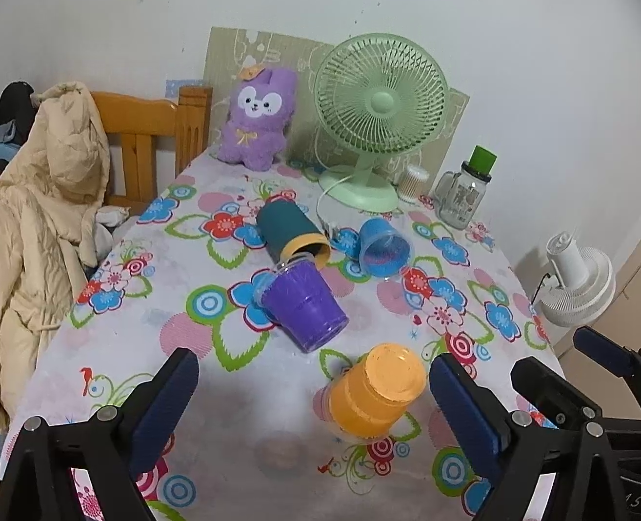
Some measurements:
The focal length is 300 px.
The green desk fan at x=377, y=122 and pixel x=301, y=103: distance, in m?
0.250
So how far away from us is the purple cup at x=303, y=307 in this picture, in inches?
11.0
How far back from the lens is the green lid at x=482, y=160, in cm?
53.7
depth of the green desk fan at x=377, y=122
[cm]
43.1
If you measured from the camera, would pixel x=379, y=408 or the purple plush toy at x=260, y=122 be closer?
pixel x=379, y=408
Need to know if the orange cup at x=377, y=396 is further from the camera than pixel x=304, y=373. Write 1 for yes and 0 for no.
0
